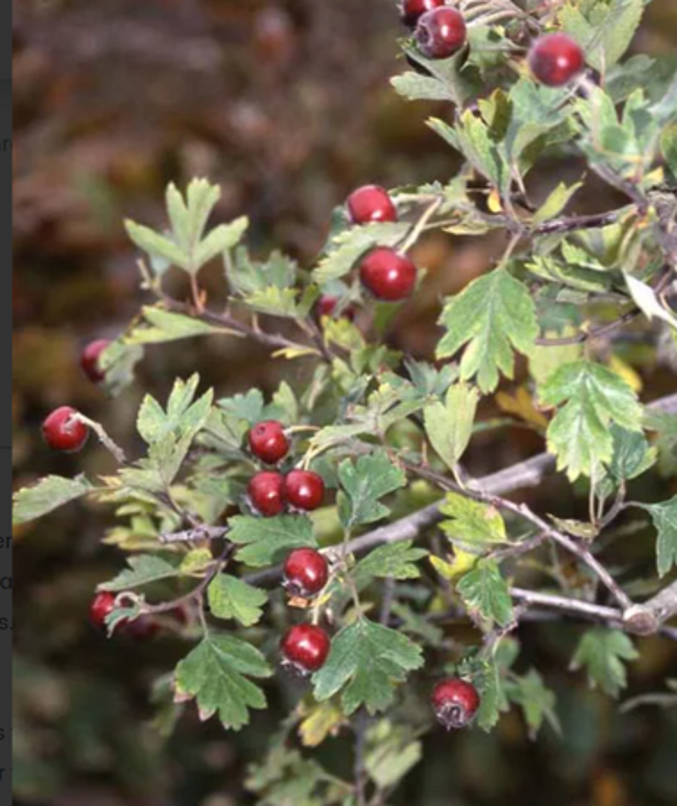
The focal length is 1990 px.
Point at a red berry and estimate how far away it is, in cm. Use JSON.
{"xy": [556, 60], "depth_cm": 34.4}
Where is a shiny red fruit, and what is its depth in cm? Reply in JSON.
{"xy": [387, 274], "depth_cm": 36.2}
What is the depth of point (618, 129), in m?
0.339
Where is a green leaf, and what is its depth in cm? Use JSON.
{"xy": [489, 326], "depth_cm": 36.8}
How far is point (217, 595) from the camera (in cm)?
39.2
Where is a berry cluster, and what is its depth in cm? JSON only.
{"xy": [276, 482], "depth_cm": 40.0}
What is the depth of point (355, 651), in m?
0.388
